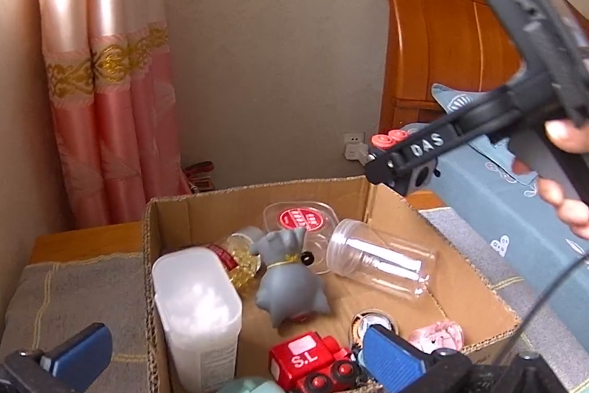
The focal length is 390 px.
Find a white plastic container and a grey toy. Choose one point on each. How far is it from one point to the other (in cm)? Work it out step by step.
White plastic container: pixel (197, 300), depth ≈ 22.0 cm
Grey toy: pixel (289, 291), depth ≈ 29.1 cm
Offset across the image ≈ 6.3 cm
Depth offset = 29.1 − 22.0 = 7.1 cm
Straight-line distance = √(offset across the image² + depth offset²) = √(6.3² + 7.1²) = 9.5 cm
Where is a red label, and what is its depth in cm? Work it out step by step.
Position in the image: (300, 216)
Opposite edges: (279, 215), (323, 222)
Size in the image = √((323 − 279)² + (222 − 215)²) = 45 px
True size ≈ 4.3 cm
Depth = focal length × true size ÷ size in the image = 390 × 4.3 ÷ 45 = 37.3 cm
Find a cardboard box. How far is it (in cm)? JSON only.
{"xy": [177, 223], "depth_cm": 38.2}
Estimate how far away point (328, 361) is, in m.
0.245
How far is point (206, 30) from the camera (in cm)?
104.5
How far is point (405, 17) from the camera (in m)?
0.968
